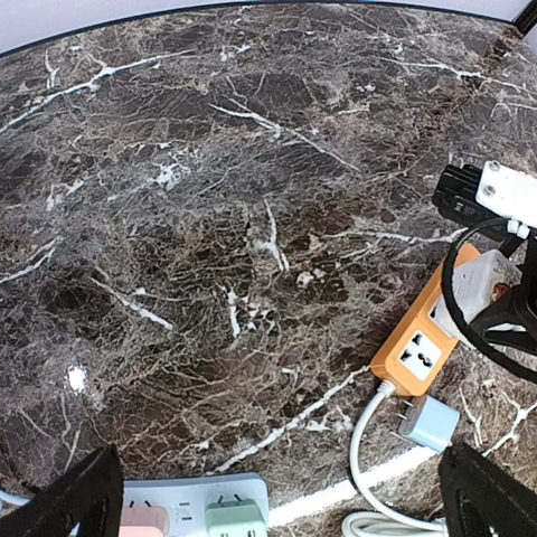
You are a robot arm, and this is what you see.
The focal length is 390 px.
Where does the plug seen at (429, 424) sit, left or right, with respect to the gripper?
Right, as far as I can tell.

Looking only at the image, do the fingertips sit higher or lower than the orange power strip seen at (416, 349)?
The fingertips are lower in the image.

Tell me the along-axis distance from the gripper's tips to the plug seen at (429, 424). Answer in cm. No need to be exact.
About 16cm along the axis.

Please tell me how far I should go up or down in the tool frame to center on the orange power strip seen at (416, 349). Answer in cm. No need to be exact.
Move 10cm down.

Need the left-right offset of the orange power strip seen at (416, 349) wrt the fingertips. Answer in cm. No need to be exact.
My estimate is 12cm right.

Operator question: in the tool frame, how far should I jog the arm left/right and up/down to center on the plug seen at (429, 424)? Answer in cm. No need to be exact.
Move 13cm right and 16cm down.

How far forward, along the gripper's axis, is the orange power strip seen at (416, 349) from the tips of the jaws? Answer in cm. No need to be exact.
Still 20cm.

